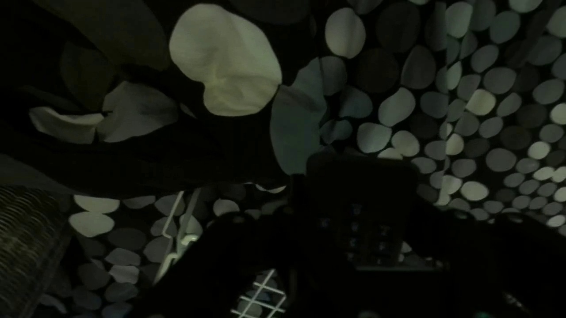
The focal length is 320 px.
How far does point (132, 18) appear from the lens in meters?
0.250

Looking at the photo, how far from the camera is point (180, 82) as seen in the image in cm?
29.5

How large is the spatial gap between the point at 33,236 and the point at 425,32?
53.0 cm

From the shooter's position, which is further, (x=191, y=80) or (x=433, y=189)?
(x=433, y=189)

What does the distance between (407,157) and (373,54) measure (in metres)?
0.126

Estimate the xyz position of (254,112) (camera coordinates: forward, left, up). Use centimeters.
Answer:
(29.2, 2.8, 4.3)

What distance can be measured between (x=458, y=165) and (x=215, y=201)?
33.5cm

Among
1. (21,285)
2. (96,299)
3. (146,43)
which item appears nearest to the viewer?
(146,43)

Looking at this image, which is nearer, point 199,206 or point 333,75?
point 333,75

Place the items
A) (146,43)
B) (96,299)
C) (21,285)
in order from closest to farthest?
(146,43) → (21,285) → (96,299)

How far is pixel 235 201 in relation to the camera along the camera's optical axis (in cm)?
47.4

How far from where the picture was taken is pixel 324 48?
1.055ft

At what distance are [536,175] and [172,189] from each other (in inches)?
17.57

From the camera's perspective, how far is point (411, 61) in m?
0.324

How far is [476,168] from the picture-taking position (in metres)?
0.416

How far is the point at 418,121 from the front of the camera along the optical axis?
35.5 cm

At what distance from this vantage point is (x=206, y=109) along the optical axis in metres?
0.301

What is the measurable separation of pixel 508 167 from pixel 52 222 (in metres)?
0.623

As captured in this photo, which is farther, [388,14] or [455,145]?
[455,145]

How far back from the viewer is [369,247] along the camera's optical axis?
14.2 centimetres

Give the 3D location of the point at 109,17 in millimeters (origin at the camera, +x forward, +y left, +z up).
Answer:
(251, 136, 111)

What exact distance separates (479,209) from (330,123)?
25.2 cm

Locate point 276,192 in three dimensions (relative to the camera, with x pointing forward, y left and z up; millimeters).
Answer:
(456, 12, -45)
